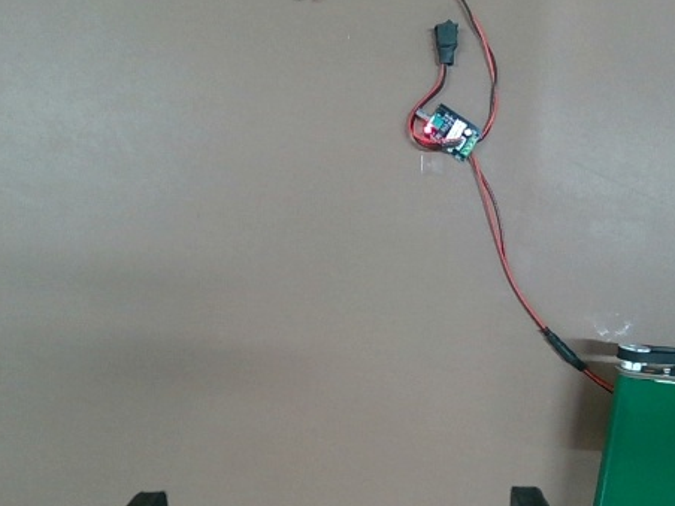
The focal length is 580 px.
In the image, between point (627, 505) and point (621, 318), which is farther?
point (621, 318)

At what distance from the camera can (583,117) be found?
552 millimetres

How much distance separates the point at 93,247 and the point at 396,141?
0.32 meters

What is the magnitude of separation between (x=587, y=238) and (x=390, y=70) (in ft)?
0.83

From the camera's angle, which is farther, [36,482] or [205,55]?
[36,482]

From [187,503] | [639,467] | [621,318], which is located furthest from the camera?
[187,503]

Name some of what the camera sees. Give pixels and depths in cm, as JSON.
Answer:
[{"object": "small circuit board", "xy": [451, 133], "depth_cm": 55.2}]

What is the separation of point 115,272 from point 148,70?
0.20 meters

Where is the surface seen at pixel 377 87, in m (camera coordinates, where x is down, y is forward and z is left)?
(-0.158, 0.562, -0.039)

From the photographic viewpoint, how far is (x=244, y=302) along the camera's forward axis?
23.01 inches

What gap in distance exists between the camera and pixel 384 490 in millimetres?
592

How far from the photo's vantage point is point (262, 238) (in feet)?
1.90

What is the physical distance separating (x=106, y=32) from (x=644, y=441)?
2.079 ft

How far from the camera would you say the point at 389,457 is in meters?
0.59

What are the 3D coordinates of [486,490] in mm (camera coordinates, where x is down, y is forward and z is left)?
(250, 586, -156)

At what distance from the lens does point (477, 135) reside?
1.813ft

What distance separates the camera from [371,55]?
56.0cm

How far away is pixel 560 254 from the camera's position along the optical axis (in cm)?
56.4
